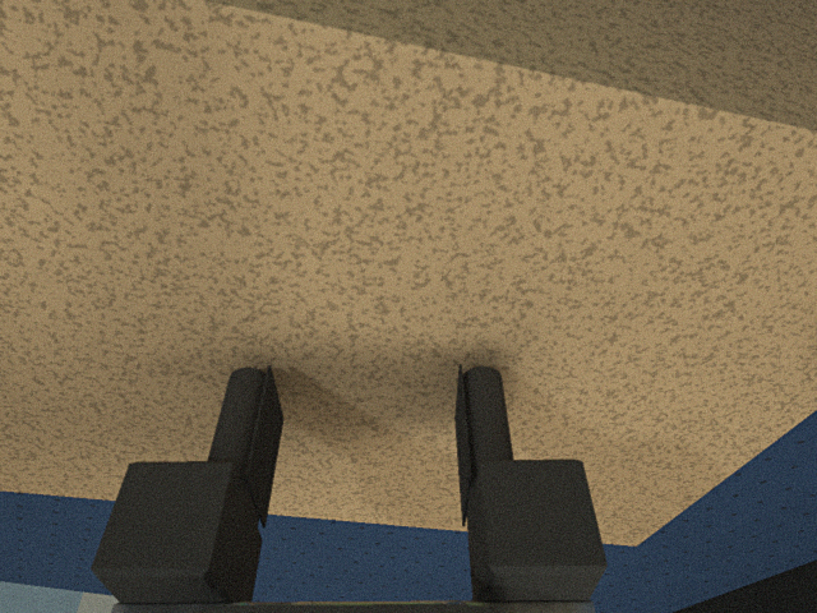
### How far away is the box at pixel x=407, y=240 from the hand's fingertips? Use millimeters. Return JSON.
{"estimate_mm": 47}

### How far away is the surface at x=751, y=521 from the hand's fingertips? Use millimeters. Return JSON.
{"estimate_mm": 394}

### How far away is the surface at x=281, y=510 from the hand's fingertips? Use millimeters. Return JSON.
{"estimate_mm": 84}

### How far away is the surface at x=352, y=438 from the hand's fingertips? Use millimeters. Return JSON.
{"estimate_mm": 29}

